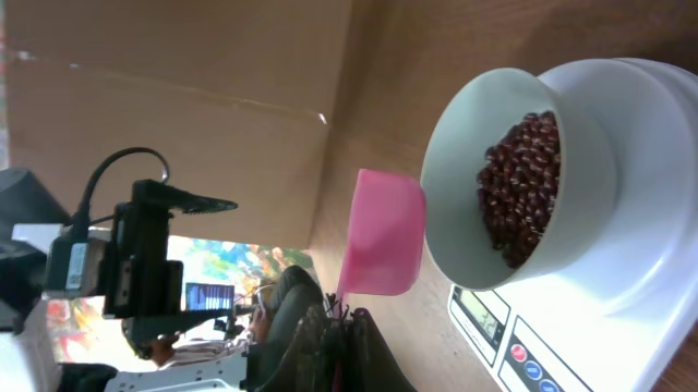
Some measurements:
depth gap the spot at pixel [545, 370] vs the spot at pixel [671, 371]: 4.2 centimetres
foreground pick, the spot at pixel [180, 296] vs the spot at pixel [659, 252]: the spot at pixel [659, 252]
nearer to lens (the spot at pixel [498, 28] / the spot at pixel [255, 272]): the spot at pixel [498, 28]
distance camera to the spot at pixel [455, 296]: 31.1 centimetres
